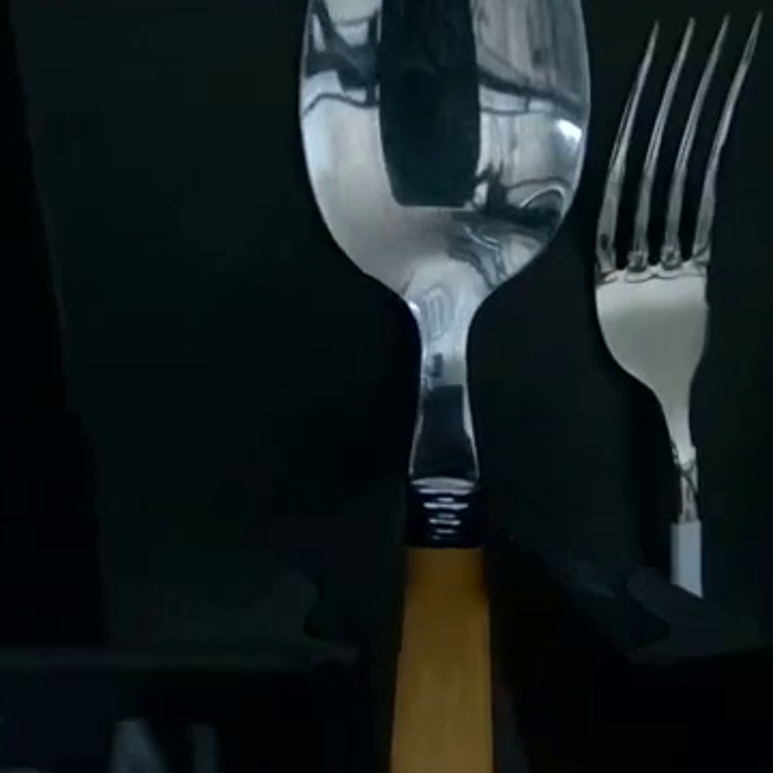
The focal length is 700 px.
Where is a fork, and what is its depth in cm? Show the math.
Position in the image: (679, 256)
Opposite edges: (595, 290), (706, 301)
Apparent span = sqrt((706 - 595)**2 + (301 - 290)**2) = 112 px
True span ~ 2.1 cm
Distance = focal length * true span / apparent span = 700 * 2.1 / 112 = 13.1 cm
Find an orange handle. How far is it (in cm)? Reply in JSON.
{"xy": [443, 563], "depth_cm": 10.5}
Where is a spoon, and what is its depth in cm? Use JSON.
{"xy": [443, 129], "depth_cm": 10.7}
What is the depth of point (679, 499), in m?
0.131
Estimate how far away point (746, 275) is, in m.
0.126
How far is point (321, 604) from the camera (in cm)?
6.6
